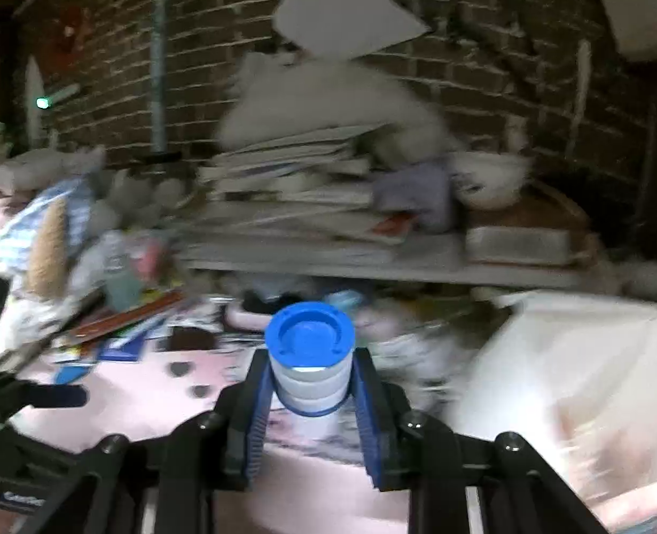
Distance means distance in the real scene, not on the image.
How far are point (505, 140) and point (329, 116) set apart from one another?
1.204ft

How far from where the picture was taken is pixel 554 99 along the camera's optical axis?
19.27 inches

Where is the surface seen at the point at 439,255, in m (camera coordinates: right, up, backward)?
(0.128, 0.013, -0.361)

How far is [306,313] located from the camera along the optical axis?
0.11 m

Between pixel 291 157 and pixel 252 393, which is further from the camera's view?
pixel 291 157

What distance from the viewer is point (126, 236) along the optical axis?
39.7cm

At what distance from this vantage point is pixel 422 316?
0.38 meters

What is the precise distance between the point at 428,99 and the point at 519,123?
195mm

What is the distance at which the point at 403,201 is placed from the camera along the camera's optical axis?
15.28 inches

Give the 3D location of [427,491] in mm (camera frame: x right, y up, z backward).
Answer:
(20, -44, -52)

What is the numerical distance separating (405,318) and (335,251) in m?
0.11

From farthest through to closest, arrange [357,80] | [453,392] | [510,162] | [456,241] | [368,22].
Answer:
[368,22] > [357,80] > [456,241] > [510,162] > [453,392]

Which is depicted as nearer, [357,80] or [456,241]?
[456,241]

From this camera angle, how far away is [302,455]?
233 mm

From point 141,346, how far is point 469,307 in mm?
413

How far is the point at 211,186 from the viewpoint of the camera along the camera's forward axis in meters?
0.50

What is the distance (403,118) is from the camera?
0.46 m

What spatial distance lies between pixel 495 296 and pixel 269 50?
65.6 cm

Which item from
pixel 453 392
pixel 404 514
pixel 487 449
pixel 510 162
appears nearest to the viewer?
pixel 487 449

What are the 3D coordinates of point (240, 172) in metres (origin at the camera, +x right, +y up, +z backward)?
(-0.118, 0.128, -0.419)

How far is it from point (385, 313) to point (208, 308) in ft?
0.74

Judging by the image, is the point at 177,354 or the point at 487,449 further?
the point at 177,354

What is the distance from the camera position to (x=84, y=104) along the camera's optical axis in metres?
0.76
